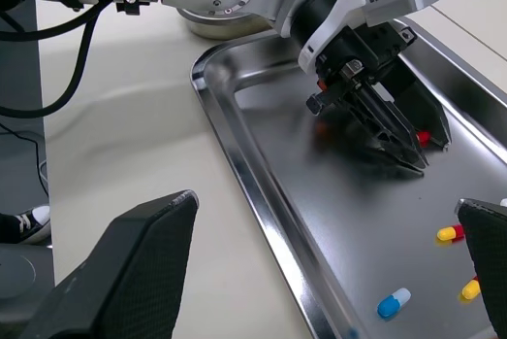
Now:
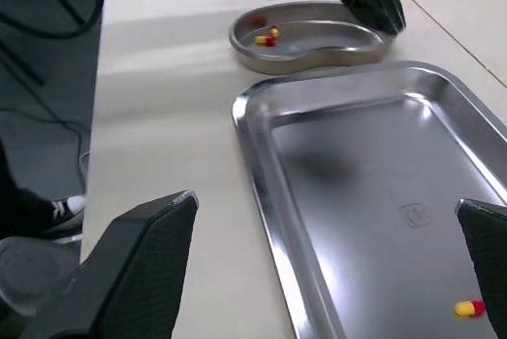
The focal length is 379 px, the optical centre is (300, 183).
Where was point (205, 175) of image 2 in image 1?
[172, 146]
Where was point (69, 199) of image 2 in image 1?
[34, 211]
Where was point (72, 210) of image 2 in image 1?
[39, 221]
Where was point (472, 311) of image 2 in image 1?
[454, 235]
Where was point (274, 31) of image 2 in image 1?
out of view
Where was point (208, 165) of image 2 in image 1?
[174, 136]
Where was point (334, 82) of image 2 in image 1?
hidden
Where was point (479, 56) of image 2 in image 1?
hidden
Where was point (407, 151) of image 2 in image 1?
hidden
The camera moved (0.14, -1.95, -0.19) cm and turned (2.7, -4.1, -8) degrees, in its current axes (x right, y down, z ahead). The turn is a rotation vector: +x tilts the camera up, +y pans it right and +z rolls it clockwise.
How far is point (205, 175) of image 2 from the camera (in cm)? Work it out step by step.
In image 1: (172, 146)
Lens distortion: small
With the camera's turn undone = (172, 146) rotated by (-2.7, 4.1, 8) degrees = (207, 149)
Shift in y = 149 - 175 = -26 px
Pixels from centre = 149 - 183 = -34 px
Depth = (focal length * move down - pixels from centre * move ahead) / shift = (379 * (-1.95) - (-34) * (-0.19)) / (-26) = (-739.05 - 6.46) / (-26) = -745.51 / (-26) = 28.7 cm
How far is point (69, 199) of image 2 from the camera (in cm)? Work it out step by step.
In image 1: (34, 211)
Lens distortion: small
With the camera's turn undone = (34, 211) rotated by (-2.7, 4.1, 8) degrees = (70, 193)
Shift in y = 193 - 199 = -6 px, too small to triangulate
Estimated depth ~ 109.3 cm
